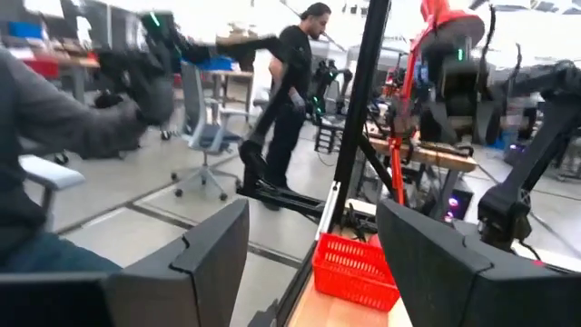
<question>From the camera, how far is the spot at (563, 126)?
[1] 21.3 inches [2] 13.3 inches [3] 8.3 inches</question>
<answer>[1] 21.3 inches</answer>
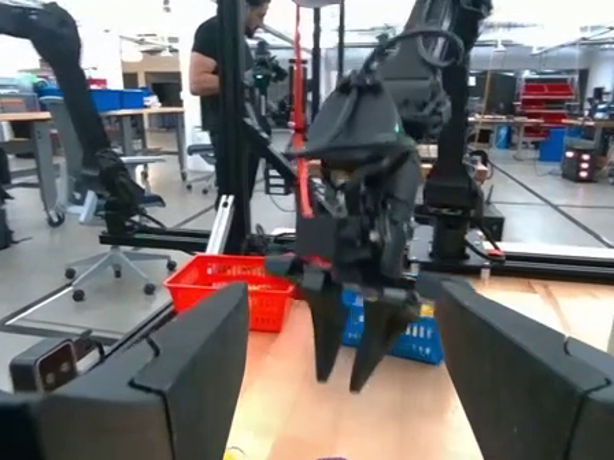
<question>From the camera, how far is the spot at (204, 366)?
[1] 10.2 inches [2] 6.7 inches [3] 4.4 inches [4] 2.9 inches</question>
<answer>[4] 2.9 inches</answer>
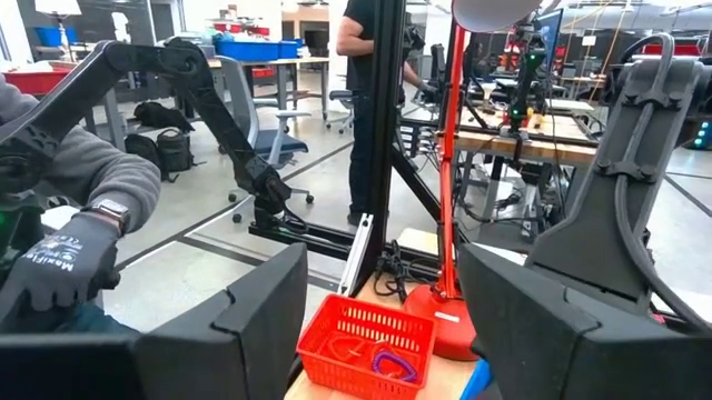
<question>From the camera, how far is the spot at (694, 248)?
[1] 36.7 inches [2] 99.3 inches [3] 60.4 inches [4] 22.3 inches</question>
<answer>[2] 99.3 inches</answer>
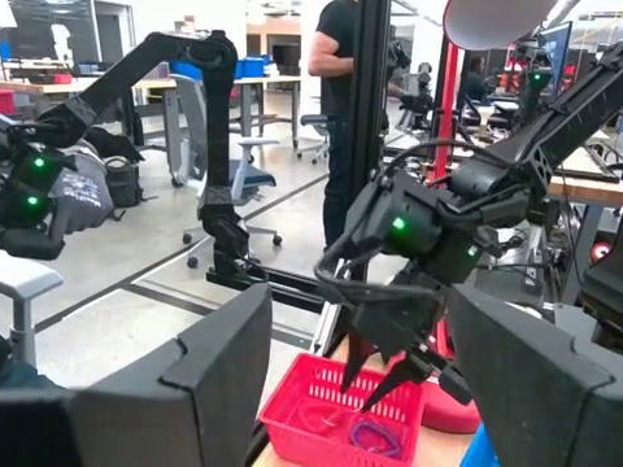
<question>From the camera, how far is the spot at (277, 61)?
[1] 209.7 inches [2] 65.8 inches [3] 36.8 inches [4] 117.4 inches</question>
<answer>[1] 209.7 inches</answer>
